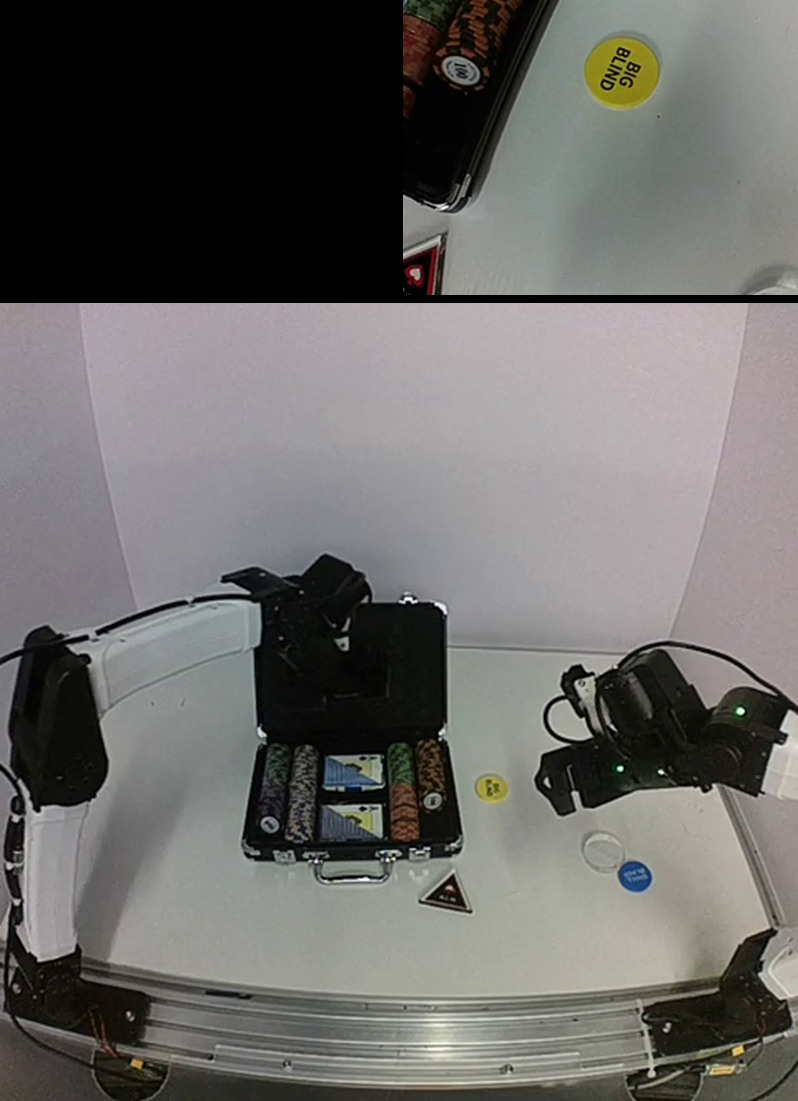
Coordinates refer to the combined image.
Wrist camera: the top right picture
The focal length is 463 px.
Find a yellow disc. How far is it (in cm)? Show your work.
Pixel: (622, 70)
Opposite edges: (583, 73), (658, 73)
Span in the image = 658 - 583 = 75 px
Actual span ≈ 5.1 cm
Depth = focal length * actual span / span in the image = 463 * 5.1 / 75 = 31.5 cm
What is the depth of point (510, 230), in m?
0.28
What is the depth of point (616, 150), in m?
0.30
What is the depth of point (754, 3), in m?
0.33
